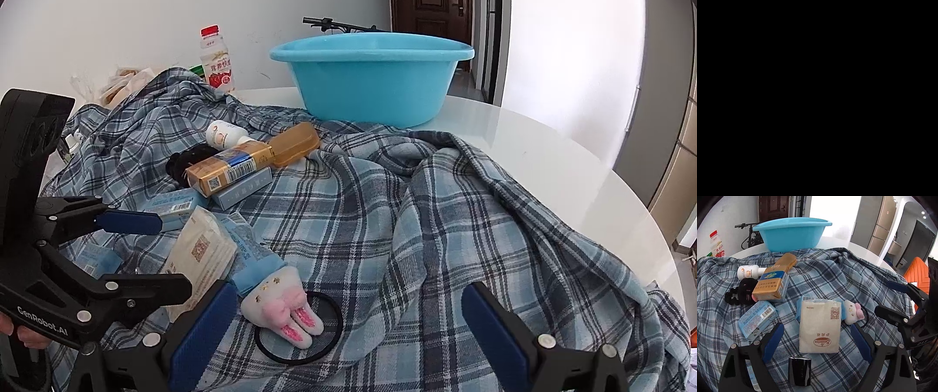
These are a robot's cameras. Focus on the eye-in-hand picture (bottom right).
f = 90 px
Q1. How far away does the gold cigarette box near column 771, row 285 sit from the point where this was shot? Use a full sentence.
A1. The distance from the camera to the gold cigarette box near column 771, row 285 is 5.6 in.

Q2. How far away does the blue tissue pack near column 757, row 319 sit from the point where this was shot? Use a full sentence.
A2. The distance from the camera to the blue tissue pack near column 757, row 319 is 4.9 in.

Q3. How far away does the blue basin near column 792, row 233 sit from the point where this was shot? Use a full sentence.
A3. The distance from the camera to the blue basin near column 792, row 233 is 8.1 in.

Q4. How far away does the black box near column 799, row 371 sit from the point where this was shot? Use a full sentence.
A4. The distance from the camera to the black box near column 799, row 371 is 3.5 in.

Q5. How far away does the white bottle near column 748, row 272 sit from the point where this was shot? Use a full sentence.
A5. The distance from the camera to the white bottle near column 748, row 272 is 6.8 in.

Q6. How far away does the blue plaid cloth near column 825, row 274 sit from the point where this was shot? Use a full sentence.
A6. The distance from the camera to the blue plaid cloth near column 825, row 274 is 9.1 in.

